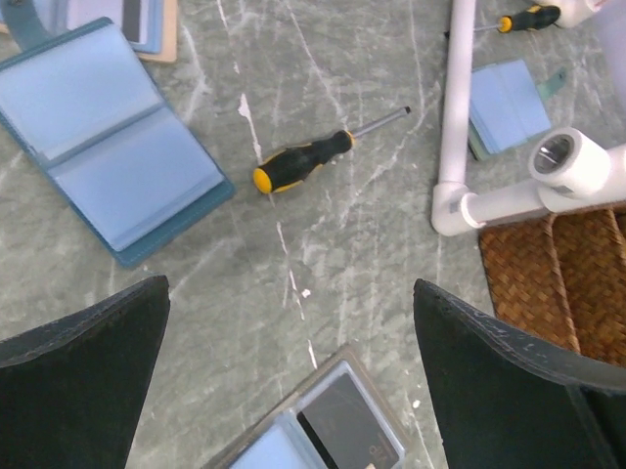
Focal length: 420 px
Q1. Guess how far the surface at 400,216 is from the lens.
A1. 0.406 meters

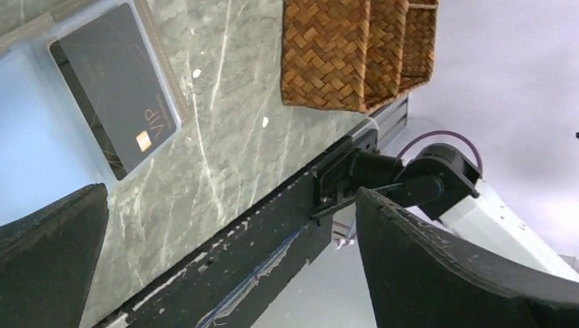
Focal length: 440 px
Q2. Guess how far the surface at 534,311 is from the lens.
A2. 0.061 meters

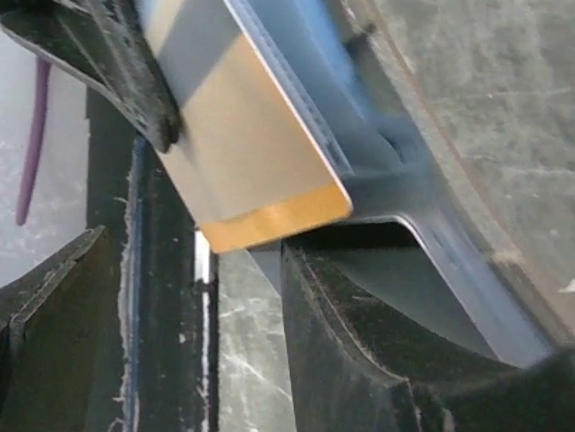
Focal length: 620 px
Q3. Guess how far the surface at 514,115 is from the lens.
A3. 0.233 meters

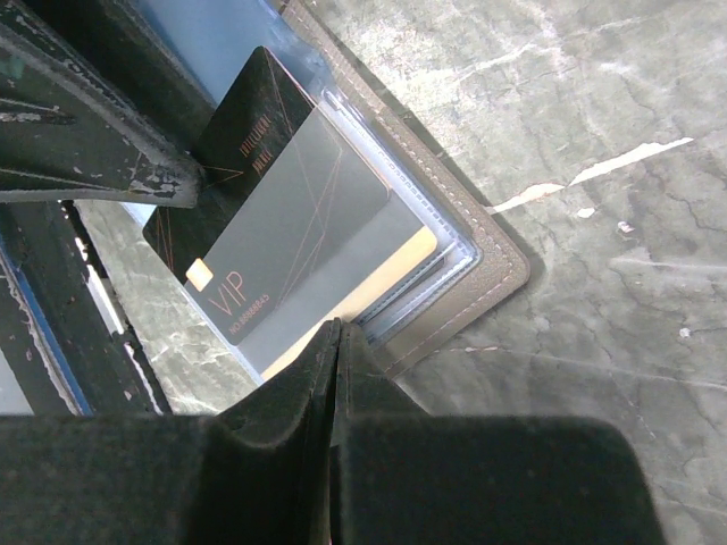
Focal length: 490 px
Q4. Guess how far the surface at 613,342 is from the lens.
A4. 0.124 meters

